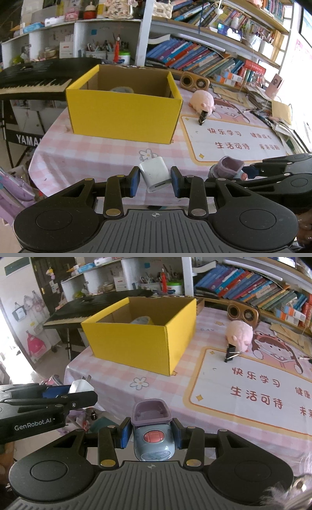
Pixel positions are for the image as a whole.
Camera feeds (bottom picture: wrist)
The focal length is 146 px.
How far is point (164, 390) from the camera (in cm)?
28.8
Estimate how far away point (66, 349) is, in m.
1.204
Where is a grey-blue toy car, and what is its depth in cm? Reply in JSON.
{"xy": [154, 439], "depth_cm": 10.7}
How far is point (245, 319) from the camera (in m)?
0.414
